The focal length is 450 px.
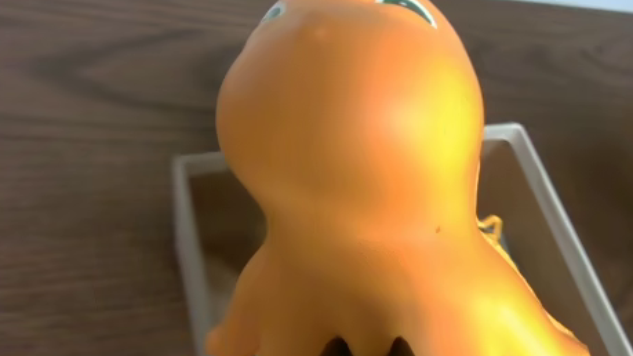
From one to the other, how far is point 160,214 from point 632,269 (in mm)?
376

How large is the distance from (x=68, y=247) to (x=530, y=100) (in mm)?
393

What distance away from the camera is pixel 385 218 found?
0.08m

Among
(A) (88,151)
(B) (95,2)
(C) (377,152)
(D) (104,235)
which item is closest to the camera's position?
(C) (377,152)

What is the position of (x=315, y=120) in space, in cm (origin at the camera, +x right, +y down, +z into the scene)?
(0.0, -1.0, 8.0)

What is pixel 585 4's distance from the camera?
1.695 ft

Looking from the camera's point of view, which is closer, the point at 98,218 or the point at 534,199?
the point at 534,199

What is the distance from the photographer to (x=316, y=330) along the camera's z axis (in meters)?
0.09

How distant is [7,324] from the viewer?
0.23 metres

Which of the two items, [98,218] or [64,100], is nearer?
[98,218]

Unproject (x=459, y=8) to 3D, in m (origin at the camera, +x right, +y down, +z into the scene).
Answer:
(0.145, -0.170, 0.448)

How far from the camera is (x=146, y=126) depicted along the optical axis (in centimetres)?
30.0

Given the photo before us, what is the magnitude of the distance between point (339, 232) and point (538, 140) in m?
0.37

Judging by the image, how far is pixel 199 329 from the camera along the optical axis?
0.782 ft

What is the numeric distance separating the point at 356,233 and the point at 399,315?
0.057 ft

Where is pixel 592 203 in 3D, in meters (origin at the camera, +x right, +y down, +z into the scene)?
(0.247, 0.022, 0.376)

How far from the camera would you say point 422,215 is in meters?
0.08

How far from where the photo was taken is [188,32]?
13.53 inches

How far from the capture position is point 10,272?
24.3cm

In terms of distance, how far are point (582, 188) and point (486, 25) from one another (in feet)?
0.62

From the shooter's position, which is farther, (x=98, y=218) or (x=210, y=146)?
(x=210, y=146)

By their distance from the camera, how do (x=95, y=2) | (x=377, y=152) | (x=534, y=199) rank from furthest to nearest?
(x=95, y=2), (x=534, y=199), (x=377, y=152)

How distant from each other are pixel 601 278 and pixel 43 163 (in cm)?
40.6
